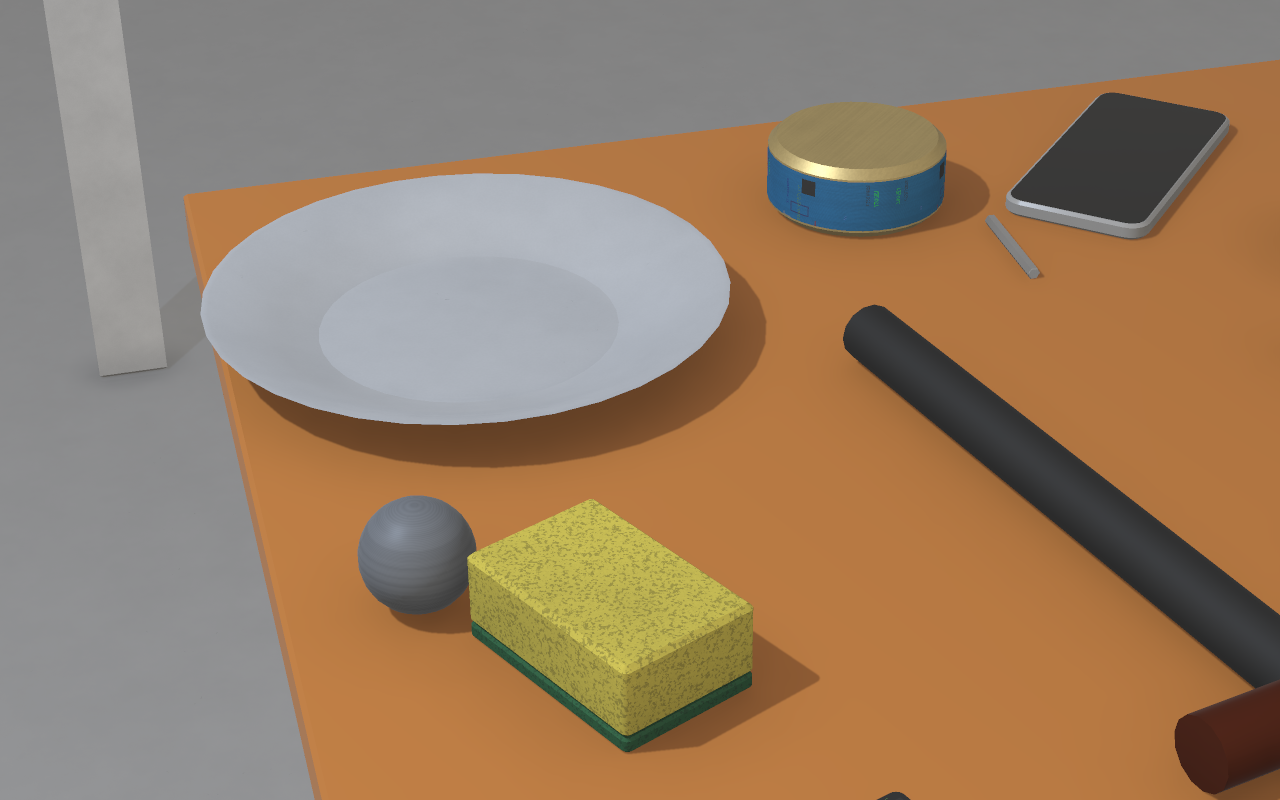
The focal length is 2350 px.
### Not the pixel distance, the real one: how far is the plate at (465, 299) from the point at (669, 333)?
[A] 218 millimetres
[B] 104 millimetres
[B]

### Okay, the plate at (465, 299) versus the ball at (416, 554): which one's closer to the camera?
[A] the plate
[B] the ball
[B]

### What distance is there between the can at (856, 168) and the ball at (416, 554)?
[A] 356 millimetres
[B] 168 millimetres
[A]

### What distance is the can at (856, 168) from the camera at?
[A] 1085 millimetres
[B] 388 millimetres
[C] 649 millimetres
[A]

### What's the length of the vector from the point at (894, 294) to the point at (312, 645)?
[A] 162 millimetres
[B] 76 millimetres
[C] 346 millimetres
[C]

